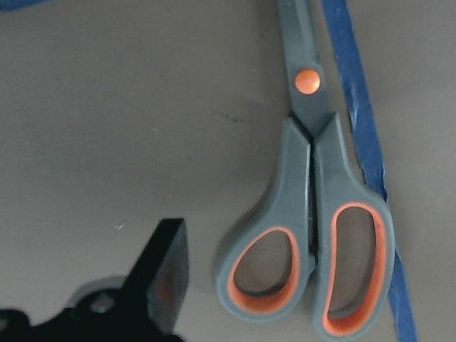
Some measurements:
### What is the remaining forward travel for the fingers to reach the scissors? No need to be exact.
Around 6 cm forward.

